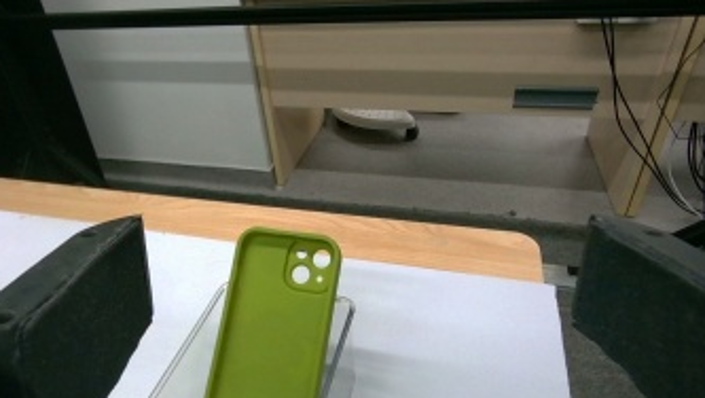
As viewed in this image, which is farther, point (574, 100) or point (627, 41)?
point (574, 100)

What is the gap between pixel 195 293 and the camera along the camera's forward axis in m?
0.422

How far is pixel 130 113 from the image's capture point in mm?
1700

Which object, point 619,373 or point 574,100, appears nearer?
point 619,373

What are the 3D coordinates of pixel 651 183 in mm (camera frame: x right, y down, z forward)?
(957, -51, 1542)

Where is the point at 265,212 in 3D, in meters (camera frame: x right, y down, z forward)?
(-0.108, 0.017, 0.562)

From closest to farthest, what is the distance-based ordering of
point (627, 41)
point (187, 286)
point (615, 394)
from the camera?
point (187, 286)
point (615, 394)
point (627, 41)

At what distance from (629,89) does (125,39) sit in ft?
5.126

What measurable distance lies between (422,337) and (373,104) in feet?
3.930

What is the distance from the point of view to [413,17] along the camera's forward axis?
1002mm

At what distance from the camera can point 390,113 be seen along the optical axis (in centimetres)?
197.5

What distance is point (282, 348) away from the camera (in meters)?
0.303

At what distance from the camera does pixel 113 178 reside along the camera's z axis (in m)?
1.845

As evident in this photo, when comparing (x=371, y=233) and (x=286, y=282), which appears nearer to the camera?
(x=286, y=282)

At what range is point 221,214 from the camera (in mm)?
564

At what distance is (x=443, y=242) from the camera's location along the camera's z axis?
50.1 centimetres

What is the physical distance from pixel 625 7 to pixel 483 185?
87.0 centimetres

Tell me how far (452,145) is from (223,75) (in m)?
0.980

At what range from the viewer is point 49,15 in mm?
1218

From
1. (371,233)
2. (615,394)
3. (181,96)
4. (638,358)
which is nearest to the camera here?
(638,358)

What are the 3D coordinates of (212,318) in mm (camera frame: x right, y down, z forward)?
(-97, 83, 313)

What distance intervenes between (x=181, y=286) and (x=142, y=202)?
221 millimetres

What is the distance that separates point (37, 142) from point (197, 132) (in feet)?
1.731
